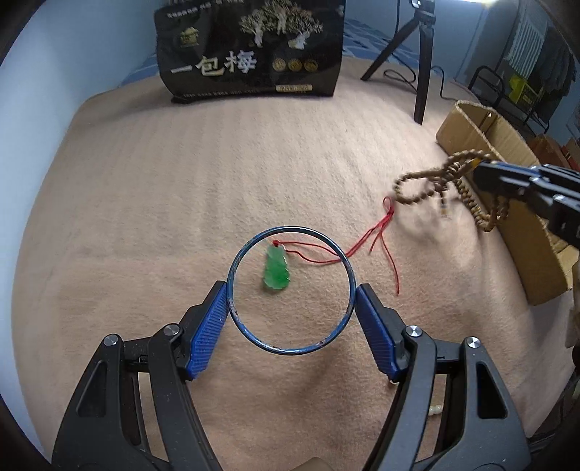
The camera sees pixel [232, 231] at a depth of 0.158 metres.
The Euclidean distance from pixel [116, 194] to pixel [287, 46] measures 0.252 metres.
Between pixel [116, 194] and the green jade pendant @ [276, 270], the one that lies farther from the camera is pixel [116, 194].
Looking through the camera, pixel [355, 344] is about 0.124 metres away.
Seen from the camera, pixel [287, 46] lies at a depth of 0.201 metres.
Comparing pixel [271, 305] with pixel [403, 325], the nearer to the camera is pixel [403, 325].
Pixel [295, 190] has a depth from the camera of 0.178 metres.
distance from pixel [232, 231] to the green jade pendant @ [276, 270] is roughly 0.044 metres
